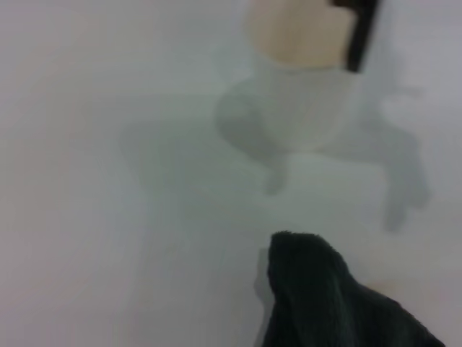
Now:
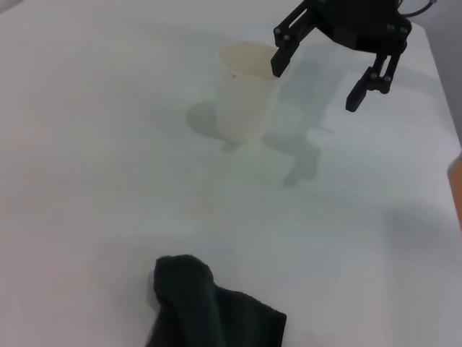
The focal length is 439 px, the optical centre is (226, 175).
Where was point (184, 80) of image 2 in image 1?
[169, 59]
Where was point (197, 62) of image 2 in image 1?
[176, 17]
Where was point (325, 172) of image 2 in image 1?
[437, 165]
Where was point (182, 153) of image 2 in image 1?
[214, 208]
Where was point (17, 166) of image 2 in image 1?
out of view
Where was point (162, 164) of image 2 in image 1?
[191, 242]
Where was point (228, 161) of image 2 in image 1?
[286, 198]
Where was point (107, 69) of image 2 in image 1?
[51, 78]
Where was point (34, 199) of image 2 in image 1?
out of view
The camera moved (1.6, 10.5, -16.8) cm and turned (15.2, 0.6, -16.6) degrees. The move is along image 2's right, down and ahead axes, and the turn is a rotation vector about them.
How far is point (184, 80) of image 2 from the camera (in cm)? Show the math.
Match in image 1: (169, 59)
Lens distortion: small
With the camera's turn undone = (169, 59) rotated by (-15.2, -0.6, 16.6) degrees = (184, 165)
Shift in y = 165 - 80 = 85 px
Pixels from centre = 165 - 175 = -10 px
Depth = (focal length * move down - pixels from centre * move ahead) / shift = (439 * 10.5 - (-10) * (-16.8)) / 85 = (4609.5 - 168) / 85 = 4441.5 / 85 = 52.3 cm
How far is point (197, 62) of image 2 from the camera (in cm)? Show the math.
Match in image 1: (176, 17)
Lens distortion: small
With the camera's turn undone = (176, 17) rotated by (-15.2, -0.6, 16.6) degrees = (203, 130)
Shift in y = 130 - 62 = 68 px
Pixels from centre = 130 - 175 = -45 px
Depth = (focal length * move down - pixels from centre * move ahead) / shift = (439 * 10.5 - (-45) * (-16.8)) / 68 = (4609.5 - 756) / 68 = 3853.5 / 68 = 56.7 cm
